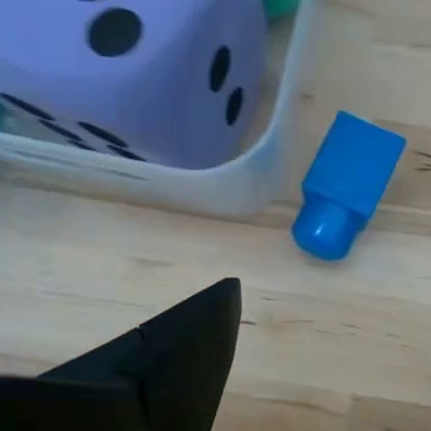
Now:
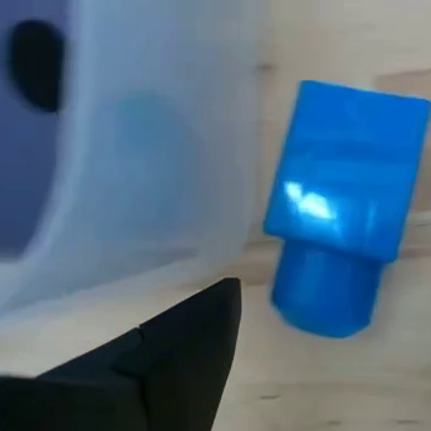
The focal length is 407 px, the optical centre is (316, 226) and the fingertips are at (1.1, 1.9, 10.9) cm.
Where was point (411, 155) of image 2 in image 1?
[390, 164]
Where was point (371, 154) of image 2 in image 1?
[369, 158]
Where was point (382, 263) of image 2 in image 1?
[364, 218]
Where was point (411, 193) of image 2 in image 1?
[386, 184]
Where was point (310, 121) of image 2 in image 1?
[339, 132]
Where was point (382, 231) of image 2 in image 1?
[367, 200]
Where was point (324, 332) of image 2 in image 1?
[318, 254]
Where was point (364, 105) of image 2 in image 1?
[369, 131]
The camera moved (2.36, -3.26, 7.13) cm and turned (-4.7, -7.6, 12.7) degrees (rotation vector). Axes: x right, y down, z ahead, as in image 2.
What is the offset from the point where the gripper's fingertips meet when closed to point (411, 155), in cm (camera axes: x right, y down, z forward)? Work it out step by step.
In image 1: (390, 164)
Lens distortion: small
With the camera's turn undone = (390, 164) rotated by (4.7, 7.6, -12.7) degrees = (429, 105)
Shift in y = 105 - 155 = -50 px
Pixels from centre = 105 - 226 = -121 px
Depth = (focal length * move down - pixels from centre * move ahead) / shift = (407 * (-3.26) - (-121) * 7.13) / (-50) = (-1326.82 - (-862.73)) / (-50) = -464.09 / (-50) = 9.3 cm
Right of the camera = (x - centre x) * depth / focal length = (411 - 316) * 9.3 / 407 = 2.2 cm
Down from the camera = (y - centre y) * depth / focal length = (155 - 226) * 9.3 / 407 = -1.6 cm
Offset = (right, down, depth) - fingertips = (2.2, -1.6, 9.3) - (1.1, 1.9, 10.9) = (1.1, -3.5, -1.6) cm
Is that point where the fingertips would close? no
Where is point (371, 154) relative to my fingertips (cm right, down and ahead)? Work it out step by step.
In image 1: (369, 158)
Lens distortion: small
With the camera's turn undone = (369, 158) rotated by (4.7, 7.6, -12.7) degrees = (405, 105)
Shift in y = 105 - 154 = -49 px
Pixels from centre = 105 - 226 = -121 px
Depth = (focal length * move down - pixels from centre * move ahead) / shift = (407 * (-3.26) - (-121) * 7.13) / (-49) = (-1326.82 - (-862.73)) / (-49) = -464.09 / (-49) = 9.5 cm
Right of the camera = (x - centre x) * depth / focal length = (371 - 316) * 9.5 / 407 = 1.3 cm
Down from the camera = (y - centre y) * depth / focal length = (154 - 226) * 9.5 / 407 = -1.7 cm
Offset = (right, down, depth) - fingertips = (1.3, -1.7, 9.5) - (1.1, 1.9, 10.9) = (0.2, -3.6, -1.4) cm
Is that point where the fingertips would close? no
